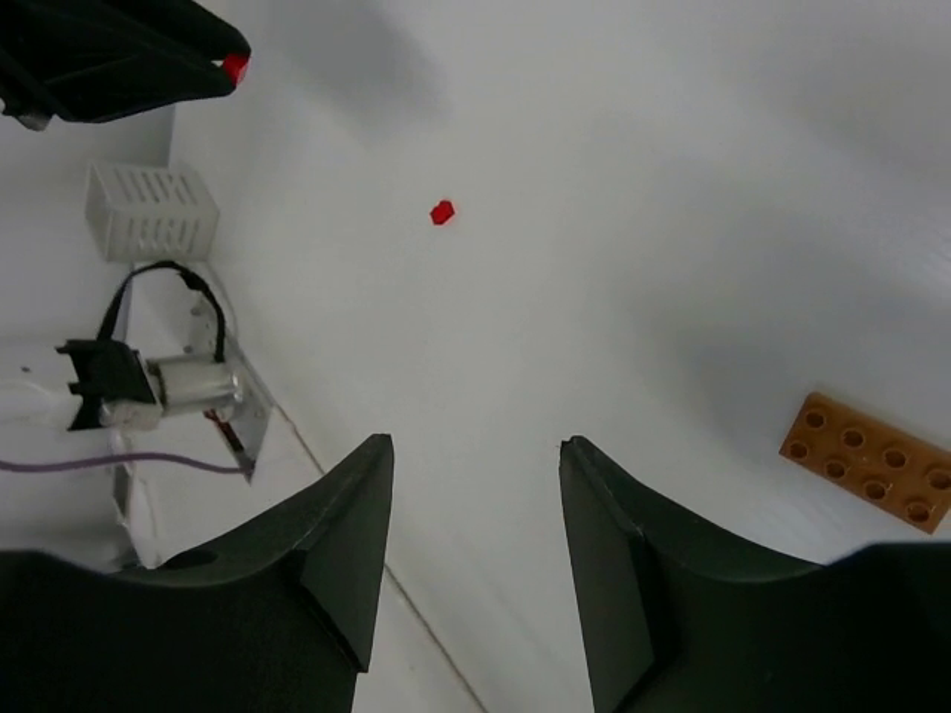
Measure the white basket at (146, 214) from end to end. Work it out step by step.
Physical span ≈ 13.6 cm
Opposite edges: (85, 210), (217, 219)
Apparent span = √((217 - 85)² + (219 - 210)²) = 132 px
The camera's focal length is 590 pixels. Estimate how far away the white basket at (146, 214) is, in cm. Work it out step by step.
Depth = focal length · physical span / apparent span = 590 · 13.6 / 132 = 60.8 cm
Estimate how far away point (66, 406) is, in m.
0.524
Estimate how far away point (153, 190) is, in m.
0.620
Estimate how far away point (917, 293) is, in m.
0.229
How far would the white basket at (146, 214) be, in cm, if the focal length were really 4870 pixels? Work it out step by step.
Depth = focal length · physical span / apparent span = 4870 · 13.6 / 132 = 501.8 cm
